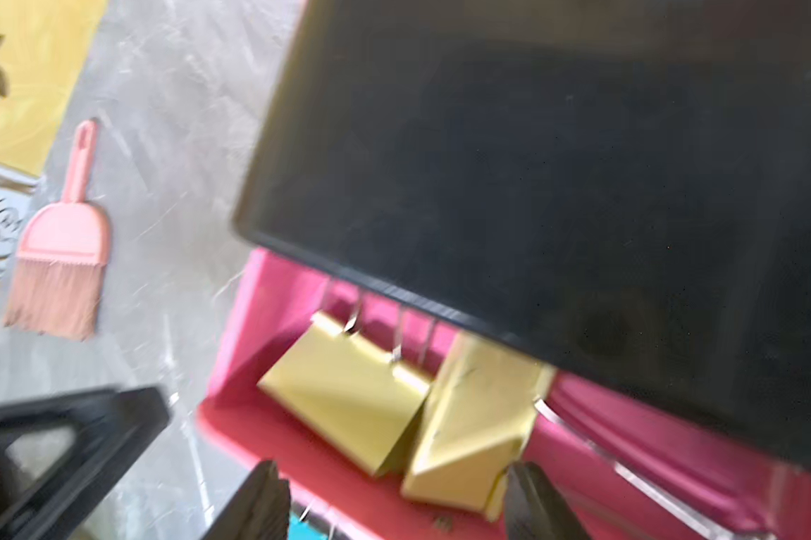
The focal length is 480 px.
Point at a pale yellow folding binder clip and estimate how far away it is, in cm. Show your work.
Location: (479, 417)
Edges: (424, 410), (524, 449)
Apparent size = sqrt((524 - 424)^2 + (449 - 410)^2) = 107 px
Actual size ≈ 3.2 cm
Depth = focal length * actual size / apparent size = 480 * 3.2 / 107 = 14.4 cm
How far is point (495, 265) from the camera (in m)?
0.113
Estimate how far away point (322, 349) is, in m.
0.172
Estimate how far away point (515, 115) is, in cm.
11.8
